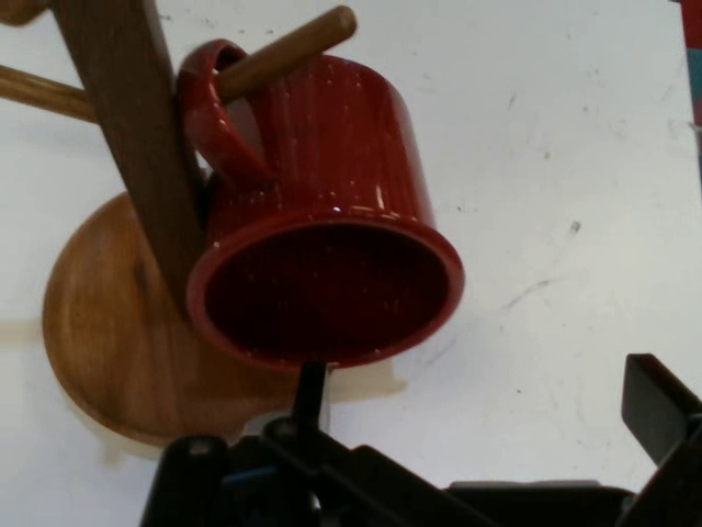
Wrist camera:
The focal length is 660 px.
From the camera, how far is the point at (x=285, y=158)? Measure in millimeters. 215mm
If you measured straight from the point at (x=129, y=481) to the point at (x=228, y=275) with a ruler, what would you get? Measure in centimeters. 10.8cm
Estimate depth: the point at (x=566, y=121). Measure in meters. 0.395m
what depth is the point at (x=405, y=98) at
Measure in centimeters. 40.4cm
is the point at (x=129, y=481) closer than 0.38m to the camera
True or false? True
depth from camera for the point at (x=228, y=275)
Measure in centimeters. 25.6cm
